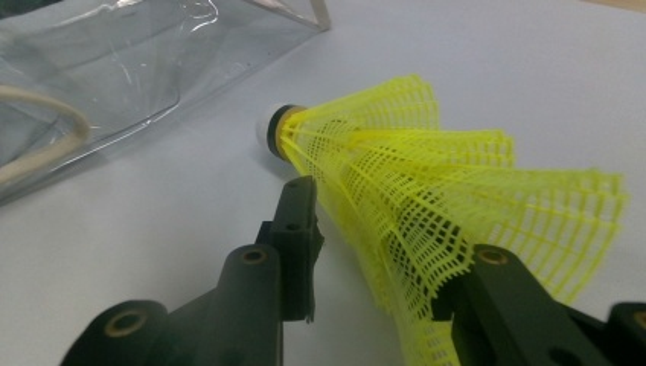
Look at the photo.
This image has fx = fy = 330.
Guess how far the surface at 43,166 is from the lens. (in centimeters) About 16.7 cm from the camera.
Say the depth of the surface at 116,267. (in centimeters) That's 13.6 cm.
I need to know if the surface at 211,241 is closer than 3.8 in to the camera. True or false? False.
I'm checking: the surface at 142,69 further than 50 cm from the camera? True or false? False.
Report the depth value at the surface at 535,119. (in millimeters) 171 mm from the camera.
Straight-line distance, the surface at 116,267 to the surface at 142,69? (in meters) The distance is about 0.158 m.
